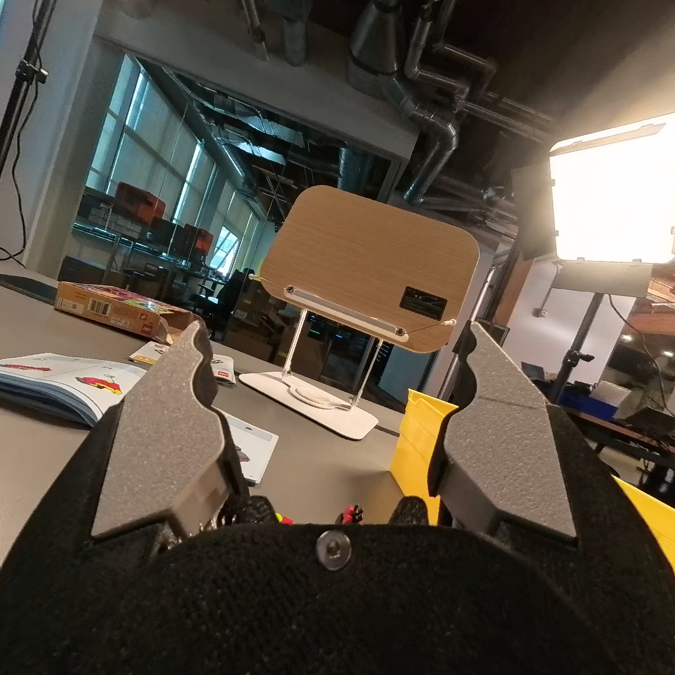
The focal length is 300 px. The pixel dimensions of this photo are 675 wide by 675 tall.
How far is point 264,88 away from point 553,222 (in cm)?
298.9

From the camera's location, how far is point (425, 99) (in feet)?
8.396

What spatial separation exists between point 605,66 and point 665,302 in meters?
4.121

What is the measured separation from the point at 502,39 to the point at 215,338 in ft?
13.409

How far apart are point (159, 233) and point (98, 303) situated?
14.215 ft

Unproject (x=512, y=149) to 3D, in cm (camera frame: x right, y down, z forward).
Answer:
(168.9, -180.6, 292.9)

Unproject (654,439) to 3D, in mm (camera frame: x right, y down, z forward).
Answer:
(1925, 624, 1826)

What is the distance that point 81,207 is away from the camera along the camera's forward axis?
3.053 m

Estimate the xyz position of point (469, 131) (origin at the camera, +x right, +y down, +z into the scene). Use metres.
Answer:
(1.297, -2.024, 2.987)

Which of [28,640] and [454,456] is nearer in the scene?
[28,640]

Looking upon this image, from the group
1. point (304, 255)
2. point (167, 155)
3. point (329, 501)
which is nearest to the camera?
point (329, 501)

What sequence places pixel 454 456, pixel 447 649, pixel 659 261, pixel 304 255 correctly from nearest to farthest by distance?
1. pixel 447 649
2. pixel 454 456
3. pixel 304 255
4. pixel 659 261

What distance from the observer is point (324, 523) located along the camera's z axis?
0.234 meters

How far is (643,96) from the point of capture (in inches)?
83.41

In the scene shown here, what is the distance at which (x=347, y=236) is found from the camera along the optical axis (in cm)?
53.4

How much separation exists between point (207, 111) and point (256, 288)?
7.470 feet

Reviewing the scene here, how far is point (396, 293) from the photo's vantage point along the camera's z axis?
501 millimetres

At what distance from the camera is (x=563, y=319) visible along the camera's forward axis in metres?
4.416

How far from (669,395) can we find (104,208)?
26.949 feet

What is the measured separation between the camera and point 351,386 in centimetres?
427.4

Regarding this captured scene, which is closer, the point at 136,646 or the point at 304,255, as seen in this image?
the point at 136,646

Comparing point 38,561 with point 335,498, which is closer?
point 38,561

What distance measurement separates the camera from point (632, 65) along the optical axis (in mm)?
2025
